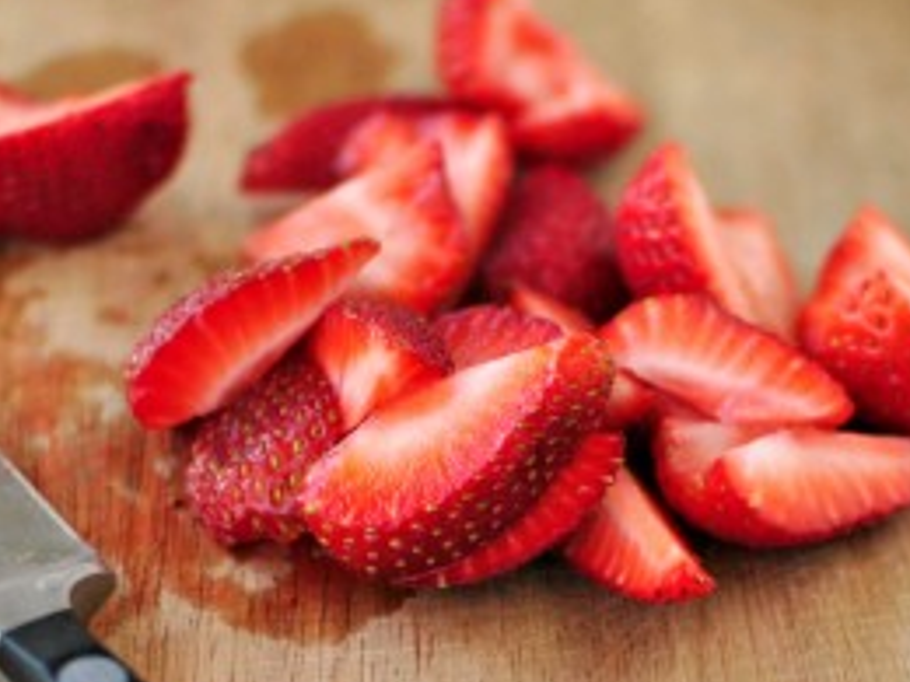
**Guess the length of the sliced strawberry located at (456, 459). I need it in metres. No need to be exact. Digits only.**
0.04

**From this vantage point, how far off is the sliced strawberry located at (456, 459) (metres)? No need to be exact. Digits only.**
0.39

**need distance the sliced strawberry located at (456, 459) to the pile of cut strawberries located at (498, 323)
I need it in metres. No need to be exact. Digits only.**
0.03

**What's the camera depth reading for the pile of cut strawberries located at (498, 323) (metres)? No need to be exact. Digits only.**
0.41

